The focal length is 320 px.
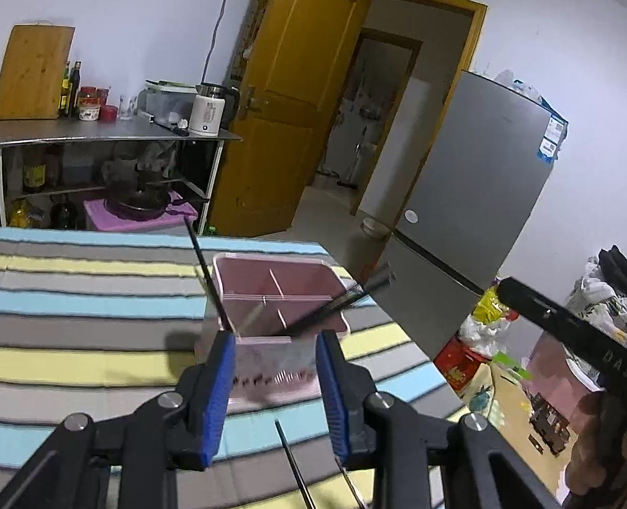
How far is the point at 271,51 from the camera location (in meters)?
1.410

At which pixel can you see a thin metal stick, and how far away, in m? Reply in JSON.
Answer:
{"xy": [359, 497], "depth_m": 0.274}

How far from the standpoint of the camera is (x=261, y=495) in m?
0.246

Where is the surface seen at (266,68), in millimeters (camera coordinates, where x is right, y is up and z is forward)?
(-222, 976, 1456)

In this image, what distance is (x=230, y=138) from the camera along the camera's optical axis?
1390 millimetres

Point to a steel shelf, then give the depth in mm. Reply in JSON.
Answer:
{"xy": [106, 138], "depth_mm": 938}

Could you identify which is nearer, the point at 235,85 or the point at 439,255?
the point at 439,255

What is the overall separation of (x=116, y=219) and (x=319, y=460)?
132.0 centimetres

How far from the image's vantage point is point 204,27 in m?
1.356

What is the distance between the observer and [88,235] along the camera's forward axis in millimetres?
489

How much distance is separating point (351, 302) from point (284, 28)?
5.411 ft

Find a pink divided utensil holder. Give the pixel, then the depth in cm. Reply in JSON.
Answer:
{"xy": [278, 285], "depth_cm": 38.2}

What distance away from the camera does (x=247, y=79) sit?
1420 millimetres

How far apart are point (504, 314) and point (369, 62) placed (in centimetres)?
326.5

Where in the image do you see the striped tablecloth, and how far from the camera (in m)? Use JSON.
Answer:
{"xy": [60, 315], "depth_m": 0.311}

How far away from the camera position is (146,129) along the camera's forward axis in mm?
1159

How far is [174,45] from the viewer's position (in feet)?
4.248

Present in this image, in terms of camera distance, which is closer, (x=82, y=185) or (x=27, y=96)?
(x=27, y=96)

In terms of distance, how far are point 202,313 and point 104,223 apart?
3.457 ft

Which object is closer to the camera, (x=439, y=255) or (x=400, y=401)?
(x=400, y=401)

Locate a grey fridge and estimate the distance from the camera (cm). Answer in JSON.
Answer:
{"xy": [475, 211], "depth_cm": 114.8}

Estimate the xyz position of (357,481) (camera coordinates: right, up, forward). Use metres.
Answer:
(0.058, -0.255, 0.294)
